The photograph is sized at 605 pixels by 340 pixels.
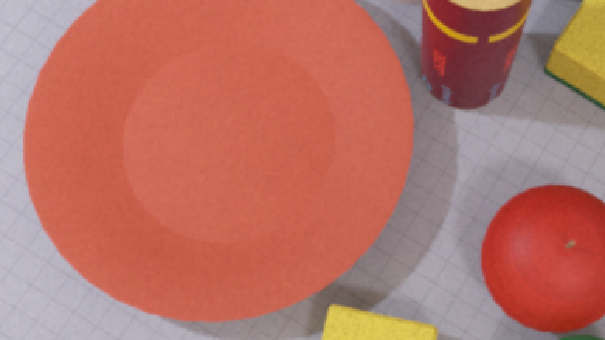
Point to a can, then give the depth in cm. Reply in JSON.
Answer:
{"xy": [475, 0], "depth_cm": 32.7}

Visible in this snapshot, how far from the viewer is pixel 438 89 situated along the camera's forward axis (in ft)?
1.430

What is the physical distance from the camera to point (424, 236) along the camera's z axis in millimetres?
436

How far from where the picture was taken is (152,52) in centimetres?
48.0

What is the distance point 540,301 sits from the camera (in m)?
0.357

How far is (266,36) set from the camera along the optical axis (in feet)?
1.559

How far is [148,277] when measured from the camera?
0.435 metres

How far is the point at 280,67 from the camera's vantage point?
0.471 m
